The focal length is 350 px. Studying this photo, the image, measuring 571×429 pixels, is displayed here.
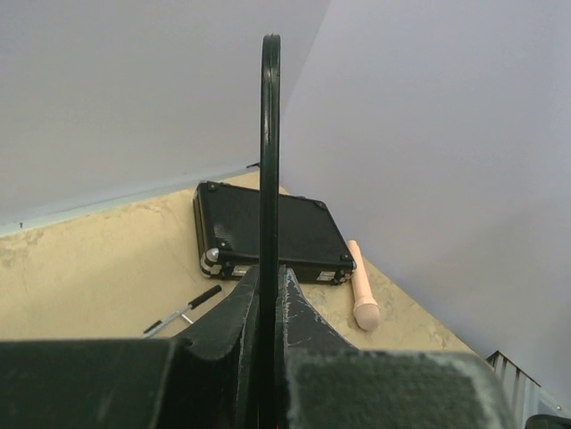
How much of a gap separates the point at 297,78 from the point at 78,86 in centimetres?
51.1

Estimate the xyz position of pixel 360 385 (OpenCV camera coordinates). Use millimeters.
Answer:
(7, 17, 35)

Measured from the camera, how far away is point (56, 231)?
0.53 meters

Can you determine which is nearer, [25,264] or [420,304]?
[25,264]

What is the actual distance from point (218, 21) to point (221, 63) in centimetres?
7.8

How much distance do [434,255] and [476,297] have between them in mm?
123

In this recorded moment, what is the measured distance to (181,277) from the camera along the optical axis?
0.56m

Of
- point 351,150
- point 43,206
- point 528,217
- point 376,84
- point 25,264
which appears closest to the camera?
point 25,264

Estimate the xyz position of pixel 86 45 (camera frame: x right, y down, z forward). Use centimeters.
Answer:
(-26.6, -22.2, 44.5)

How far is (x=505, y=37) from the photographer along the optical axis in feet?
1.93

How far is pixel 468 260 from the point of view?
2.389ft

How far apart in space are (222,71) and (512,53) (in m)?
0.51

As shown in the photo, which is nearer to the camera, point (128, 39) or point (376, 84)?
point (128, 39)

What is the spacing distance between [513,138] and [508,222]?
0.16 m

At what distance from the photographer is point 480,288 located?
729 millimetres

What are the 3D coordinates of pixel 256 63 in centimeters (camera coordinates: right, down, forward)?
(-7.1, -31.4, 70.7)

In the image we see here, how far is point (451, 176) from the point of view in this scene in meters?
0.70

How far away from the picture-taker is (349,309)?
2.188 feet

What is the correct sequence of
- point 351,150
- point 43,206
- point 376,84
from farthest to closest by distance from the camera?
point 351,150 → point 376,84 → point 43,206

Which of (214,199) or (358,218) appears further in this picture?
(358,218)

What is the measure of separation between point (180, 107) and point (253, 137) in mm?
263

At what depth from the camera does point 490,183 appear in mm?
665

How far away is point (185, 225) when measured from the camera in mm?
656
